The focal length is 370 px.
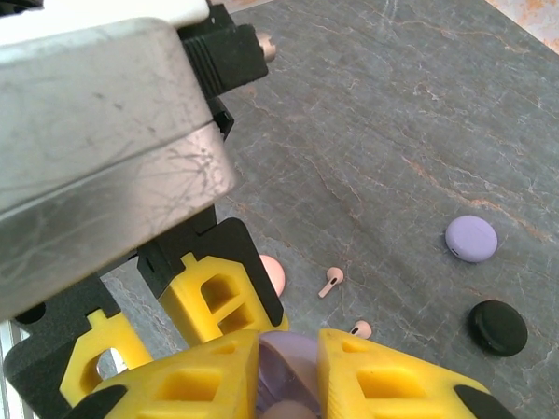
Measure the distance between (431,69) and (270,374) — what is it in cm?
52.6

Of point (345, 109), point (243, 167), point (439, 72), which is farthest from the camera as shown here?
point (439, 72)

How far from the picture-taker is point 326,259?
1.224 ft

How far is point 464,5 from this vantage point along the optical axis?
1.909 ft

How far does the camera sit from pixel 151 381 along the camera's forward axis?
0.07 meters

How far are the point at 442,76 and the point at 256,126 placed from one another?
27.3 cm

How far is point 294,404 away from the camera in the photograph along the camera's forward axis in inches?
3.38

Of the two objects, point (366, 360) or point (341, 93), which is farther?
point (341, 93)

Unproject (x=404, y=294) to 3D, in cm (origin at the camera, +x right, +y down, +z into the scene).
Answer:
(12.2, 8.3, 35.3)

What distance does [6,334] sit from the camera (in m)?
0.34

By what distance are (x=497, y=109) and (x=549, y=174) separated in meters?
0.11

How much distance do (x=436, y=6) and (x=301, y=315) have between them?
1.784 feet

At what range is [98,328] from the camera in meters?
0.10

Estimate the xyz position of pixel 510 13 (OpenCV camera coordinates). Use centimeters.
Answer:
(37.4, -31.7, 57.5)

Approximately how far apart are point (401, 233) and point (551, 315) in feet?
0.51

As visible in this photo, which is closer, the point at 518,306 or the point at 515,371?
the point at 515,371

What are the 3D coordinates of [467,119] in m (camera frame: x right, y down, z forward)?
(0.242, -0.115, 0.461)

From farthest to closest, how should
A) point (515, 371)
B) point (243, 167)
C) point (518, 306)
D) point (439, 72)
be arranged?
point (439, 72) > point (243, 167) > point (518, 306) > point (515, 371)

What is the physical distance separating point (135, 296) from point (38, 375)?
0.28 m

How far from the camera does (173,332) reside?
342 millimetres

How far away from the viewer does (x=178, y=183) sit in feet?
0.21

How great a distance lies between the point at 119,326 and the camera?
0.10 m

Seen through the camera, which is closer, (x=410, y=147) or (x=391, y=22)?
(x=410, y=147)
